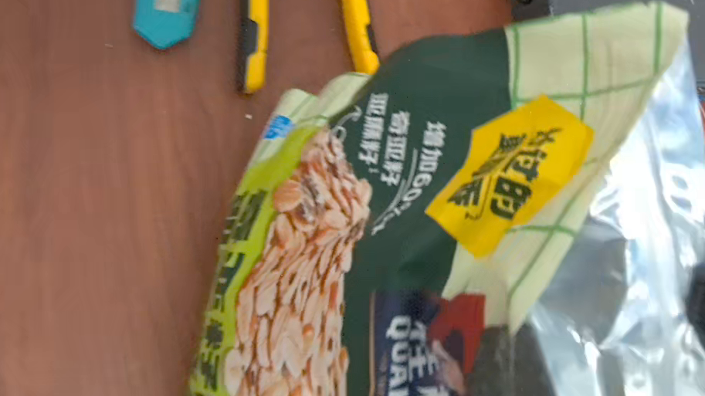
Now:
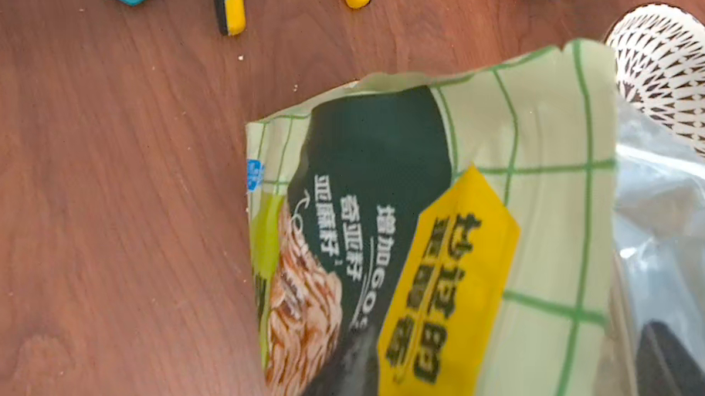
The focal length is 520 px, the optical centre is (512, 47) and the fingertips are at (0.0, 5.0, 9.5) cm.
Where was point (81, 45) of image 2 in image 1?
[100, 78]
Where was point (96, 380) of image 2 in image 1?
out of view
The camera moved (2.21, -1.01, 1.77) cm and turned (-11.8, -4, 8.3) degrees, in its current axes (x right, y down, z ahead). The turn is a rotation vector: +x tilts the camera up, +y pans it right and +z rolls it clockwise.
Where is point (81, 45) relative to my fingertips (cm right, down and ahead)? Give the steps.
Match in image 1: (100, 78)
Lens distortion: small
With the camera's turn undone = (100, 78) rotated by (11.8, 4, -8.3) degrees = (158, 26)
Parallax in x = 158 − 81 = 77 px
Pixels from centre = 158 − 512 = -354 px
Depth = (focal length × move right − pixels from centre × move ahead) ÷ parallax = (520 × 2.21 − (-354) × 1.77) ÷ 77 = (1149.2 − (-626.58)) ÷ 77 = 1775.78 ÷ 77 = 23.1 cm
Right of the camera = (x − centre x) × depth ÷ focal length = (81 − 512) × 23.1 ÷ 520 = -19.1 cm
Down from the camera = (y − centre y) × depth ÷ focal length = (45 − 47) × 23.1 ÷ 520 = -0.1 cm
Offset = (right, down, depth) − fingertips = (-19.1, -0.1, 23.1) − (0.0, 5.0, 9.5) = (-19.1, -5.1, 13.6) cm
Between the fingers? no
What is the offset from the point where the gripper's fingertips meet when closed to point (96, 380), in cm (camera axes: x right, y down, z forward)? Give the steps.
Match in image 1: out of view, so can't triangulate
Depth by eye ≈ 21.8 cm
Right of the camera ≈ -17.5 cm
Down from the camera ≈ 13.1 cm
Offset = (right, down, depth) − fingertips = (-17.5, 13.1, 21.8) − (0.0, 5.0, 9.5) = (-17.5, 8.1, 12.3) cm
Between the fingers? no
